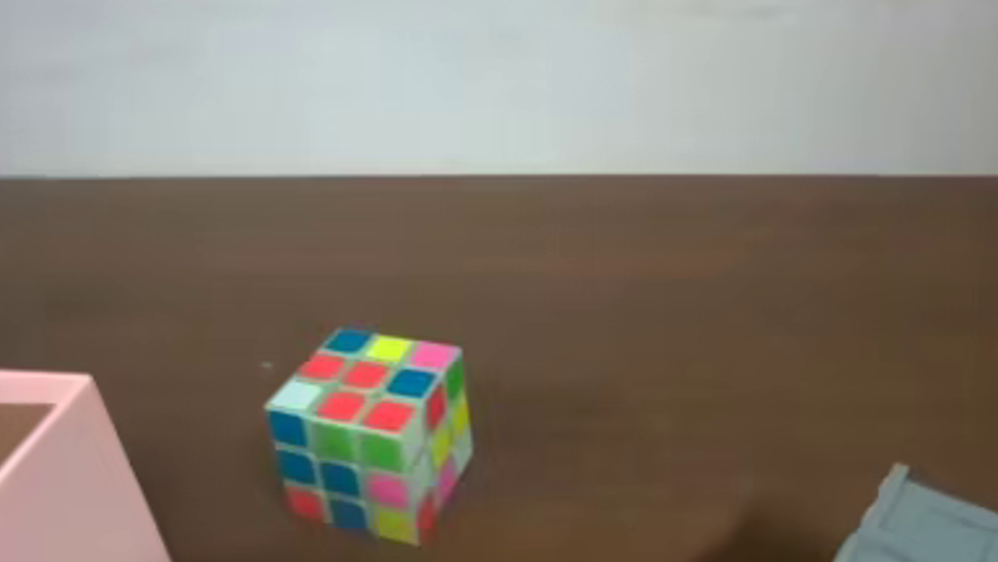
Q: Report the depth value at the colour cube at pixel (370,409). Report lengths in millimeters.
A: 304 mm.
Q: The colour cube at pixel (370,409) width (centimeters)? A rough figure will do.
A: 8 cm.
